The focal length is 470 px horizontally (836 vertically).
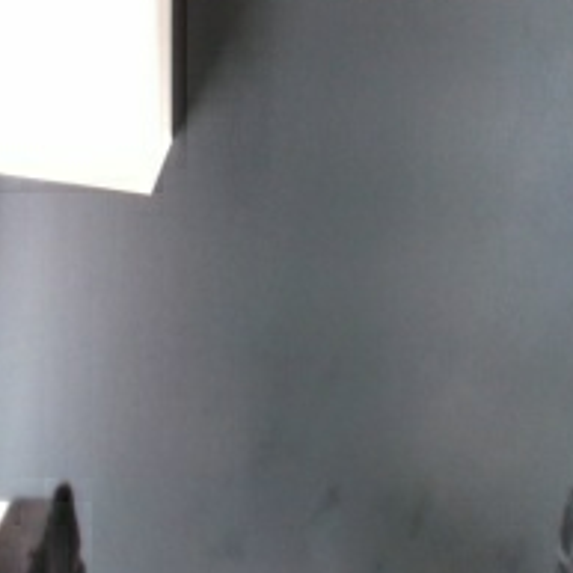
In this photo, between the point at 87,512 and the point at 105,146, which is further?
the point at 87,512

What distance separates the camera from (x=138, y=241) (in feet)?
0.542

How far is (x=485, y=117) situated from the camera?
15.9 cm

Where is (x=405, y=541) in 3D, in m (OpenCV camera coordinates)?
(0.051, 0.061, 0.201)

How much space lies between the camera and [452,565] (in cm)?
20.5

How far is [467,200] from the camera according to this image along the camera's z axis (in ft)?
0.543

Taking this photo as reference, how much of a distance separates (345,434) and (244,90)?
8.5cm

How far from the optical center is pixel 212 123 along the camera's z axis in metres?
0.157

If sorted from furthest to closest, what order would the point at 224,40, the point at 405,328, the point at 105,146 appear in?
the point at 405,328
the point at 224,40
the point at 105,146

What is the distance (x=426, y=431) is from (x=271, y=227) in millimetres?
79

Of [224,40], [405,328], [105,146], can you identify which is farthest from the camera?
[405,328]

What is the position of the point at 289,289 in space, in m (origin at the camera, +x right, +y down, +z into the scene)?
(0.001, 0.001, 0.172)

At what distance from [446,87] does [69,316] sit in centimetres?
14.0

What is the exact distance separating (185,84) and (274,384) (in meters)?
0.070

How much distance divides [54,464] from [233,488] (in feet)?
0.228

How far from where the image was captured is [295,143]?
16.0 centimetres

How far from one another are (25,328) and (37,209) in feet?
0.089

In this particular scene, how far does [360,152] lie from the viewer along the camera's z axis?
162 millimetres

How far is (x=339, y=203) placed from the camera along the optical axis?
0.166 metres

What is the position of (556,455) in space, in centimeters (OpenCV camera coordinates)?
(11.1, 3.9, 19.3)

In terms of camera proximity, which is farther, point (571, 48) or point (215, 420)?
point (215, 420)

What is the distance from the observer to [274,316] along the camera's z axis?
0.570ft

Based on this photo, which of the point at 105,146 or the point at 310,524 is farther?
the point at 310,524
